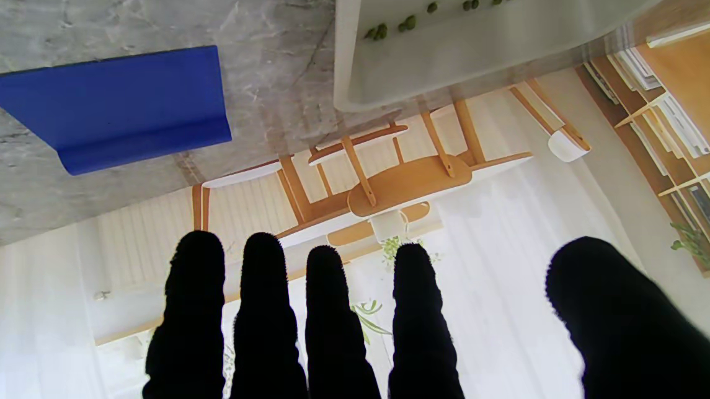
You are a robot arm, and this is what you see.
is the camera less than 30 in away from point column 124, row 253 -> Yes.
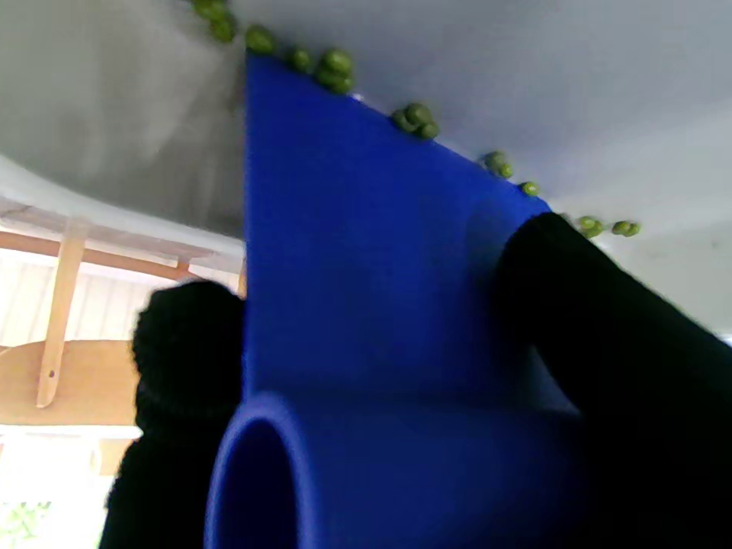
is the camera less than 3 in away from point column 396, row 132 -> No.
